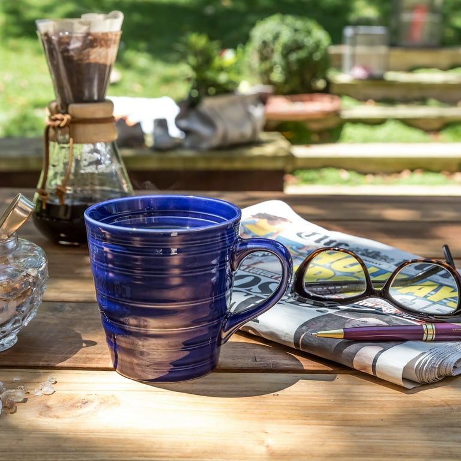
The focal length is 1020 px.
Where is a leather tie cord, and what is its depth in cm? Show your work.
Position in the image: (55, 125)
Opposite edges: (43, 208), (73, 118)
Size in pixels = √((73 - 43)² + (208 - 118)²) = 95 px
Physical size ≈ 9.3 cm
Depth = focal length · physical size / size in pixels = 1020 · 9.3 / 95 = 99.9 cm
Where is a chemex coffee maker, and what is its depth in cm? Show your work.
Position in the image: (78, 125)
Opposite edges: (71, 244), (85, 15)
Size in pixels = √((85 - 71)² + (244 - 15)²) = 229 px
Physical size ≈ 22.5 cm
Depth = focal length · physical size / size in pixels = 1020 · 22.5 / 229 = 100.2 cm
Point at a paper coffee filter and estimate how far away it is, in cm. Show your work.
Position in the image: (82, 23)
Opposite edges: (36, 27), (122, 20)
Size in pixels = √((122 - 36)² + (27 - 20)²) = 86 px
Physical size ≈ 8.2 cm
Depth = focal length · physical size / size in pixels = 1020 · 8.2 / 86 = 97.3 cm
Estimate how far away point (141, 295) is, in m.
0.71
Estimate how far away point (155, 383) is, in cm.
73.8
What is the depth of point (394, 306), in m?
0.83
